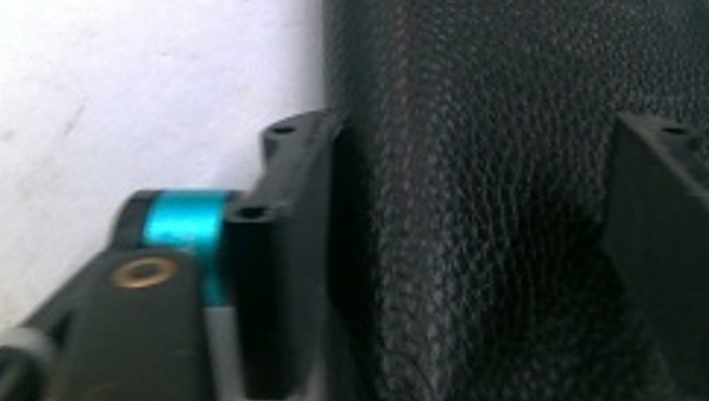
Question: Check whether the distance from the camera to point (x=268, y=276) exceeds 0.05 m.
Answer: yes

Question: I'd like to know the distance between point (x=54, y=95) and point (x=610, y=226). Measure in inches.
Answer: 3.5 in

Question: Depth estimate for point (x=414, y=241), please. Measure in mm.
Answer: 85 mm

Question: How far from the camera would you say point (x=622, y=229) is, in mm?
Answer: 83 mm

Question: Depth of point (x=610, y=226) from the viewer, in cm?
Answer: 8.6 cm

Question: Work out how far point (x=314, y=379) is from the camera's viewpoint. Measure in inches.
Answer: 3.4 in

